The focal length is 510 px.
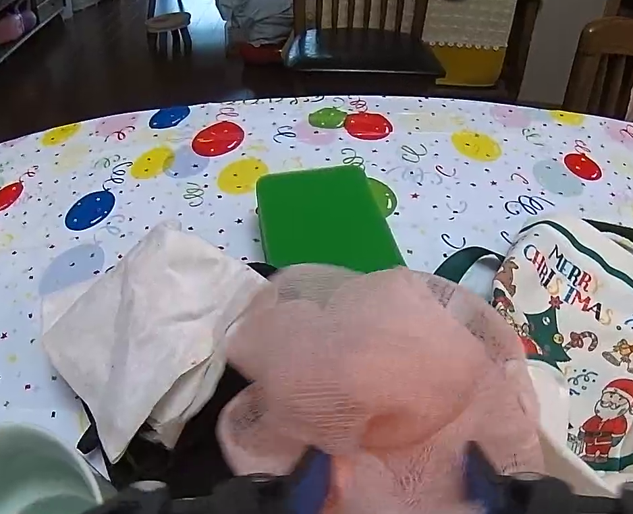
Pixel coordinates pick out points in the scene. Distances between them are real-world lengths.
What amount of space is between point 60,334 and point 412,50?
140.5cm

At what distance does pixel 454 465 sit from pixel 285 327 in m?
0.06

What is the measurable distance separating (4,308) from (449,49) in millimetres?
1674

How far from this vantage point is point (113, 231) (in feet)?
1.07

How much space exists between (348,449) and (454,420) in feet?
0.09

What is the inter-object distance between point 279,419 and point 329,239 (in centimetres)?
15.3

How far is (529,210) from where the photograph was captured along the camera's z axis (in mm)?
333

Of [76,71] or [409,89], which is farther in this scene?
[76,71]

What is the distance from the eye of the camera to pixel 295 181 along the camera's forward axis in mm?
305

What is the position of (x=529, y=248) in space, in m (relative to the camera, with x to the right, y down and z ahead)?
(0.114, -0.007, 0.256)

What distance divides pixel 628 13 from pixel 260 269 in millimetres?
3291

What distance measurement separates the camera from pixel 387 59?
4.385 feet

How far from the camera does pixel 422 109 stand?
1.443 feet

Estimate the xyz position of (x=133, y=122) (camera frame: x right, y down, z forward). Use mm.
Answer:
(-171, -128, 438)

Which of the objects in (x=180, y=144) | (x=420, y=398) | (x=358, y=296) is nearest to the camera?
(x=420, y=398)

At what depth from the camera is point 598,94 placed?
2.718 ft

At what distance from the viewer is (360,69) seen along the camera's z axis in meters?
1.28

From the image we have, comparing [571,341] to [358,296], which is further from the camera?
[571,341]

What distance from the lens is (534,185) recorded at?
356mm

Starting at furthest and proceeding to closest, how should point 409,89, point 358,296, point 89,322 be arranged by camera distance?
point 409,89 > point 89,322 > point 358,296

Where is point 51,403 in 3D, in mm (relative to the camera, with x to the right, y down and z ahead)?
(-141, 70, 230)

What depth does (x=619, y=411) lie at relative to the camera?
0.657 ft

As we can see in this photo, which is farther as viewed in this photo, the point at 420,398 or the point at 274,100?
the point at 274,100
